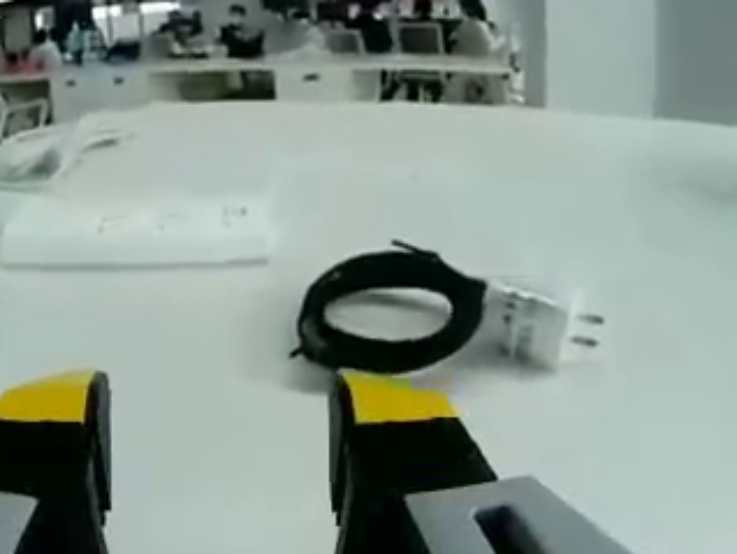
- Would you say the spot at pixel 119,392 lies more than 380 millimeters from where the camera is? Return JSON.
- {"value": false}
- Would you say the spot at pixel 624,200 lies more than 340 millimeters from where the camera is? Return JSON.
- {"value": true}
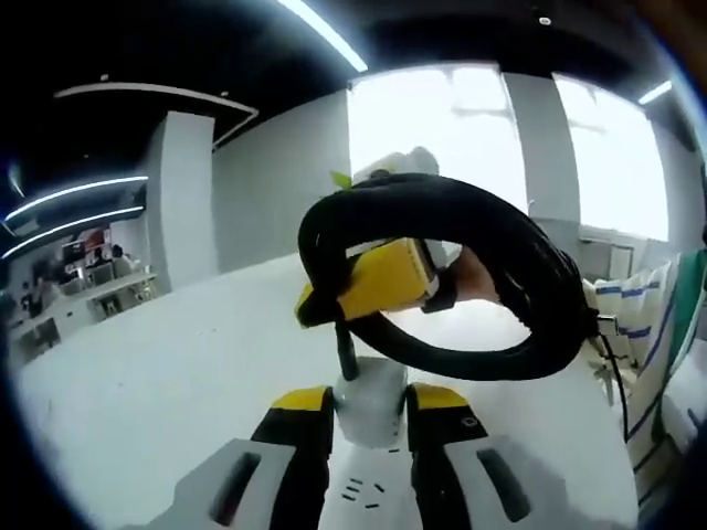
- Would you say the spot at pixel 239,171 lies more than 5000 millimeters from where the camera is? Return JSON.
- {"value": false}
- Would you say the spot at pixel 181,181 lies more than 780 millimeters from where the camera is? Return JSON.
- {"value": true}
